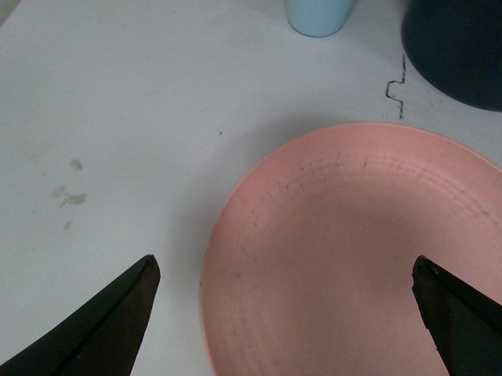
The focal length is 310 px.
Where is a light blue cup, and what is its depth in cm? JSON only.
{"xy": [312, 17], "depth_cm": 26.4}
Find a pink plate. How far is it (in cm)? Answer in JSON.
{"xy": [319, 235], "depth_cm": 21.4}
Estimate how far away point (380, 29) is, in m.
0.287
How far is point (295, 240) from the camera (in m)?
0.213
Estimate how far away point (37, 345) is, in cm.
6.4
